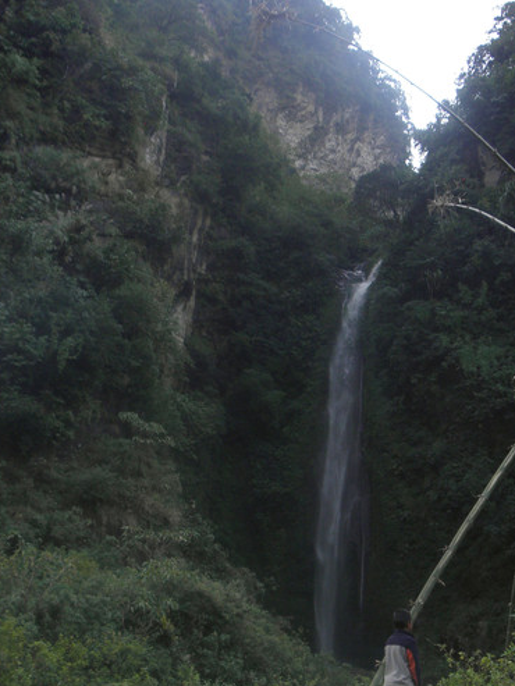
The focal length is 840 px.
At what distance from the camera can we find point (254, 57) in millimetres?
46776

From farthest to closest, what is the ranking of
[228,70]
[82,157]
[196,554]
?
[228,70], [82,157], [196,554]

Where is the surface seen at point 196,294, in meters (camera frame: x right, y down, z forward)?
(-1.89, -1.51, 27.64)

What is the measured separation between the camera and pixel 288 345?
90.0 ft

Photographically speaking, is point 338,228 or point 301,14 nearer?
point 338,228

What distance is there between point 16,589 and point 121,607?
168cm

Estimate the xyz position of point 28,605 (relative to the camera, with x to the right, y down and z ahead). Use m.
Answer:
(-3.17, 3.68, 11.80)

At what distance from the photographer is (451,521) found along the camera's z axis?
21.5 meters

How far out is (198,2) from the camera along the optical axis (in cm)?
4147

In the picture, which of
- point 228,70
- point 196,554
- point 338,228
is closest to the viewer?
point 196,554

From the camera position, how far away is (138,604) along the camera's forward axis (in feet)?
43.0

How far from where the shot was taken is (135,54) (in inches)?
1118

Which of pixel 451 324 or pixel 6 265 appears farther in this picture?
pixel 451 324

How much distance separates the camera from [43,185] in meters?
22.2

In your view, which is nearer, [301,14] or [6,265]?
[6,265]

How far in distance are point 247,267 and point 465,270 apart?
25.0 feet

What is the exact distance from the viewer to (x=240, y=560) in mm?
22748

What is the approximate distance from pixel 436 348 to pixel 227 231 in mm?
8986

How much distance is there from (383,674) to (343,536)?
16.3 meters

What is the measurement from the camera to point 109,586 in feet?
44.9

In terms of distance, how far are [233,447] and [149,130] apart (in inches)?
385

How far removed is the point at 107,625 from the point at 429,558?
37.7 ft

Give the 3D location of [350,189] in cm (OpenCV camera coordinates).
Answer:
(473, -762, 4284)
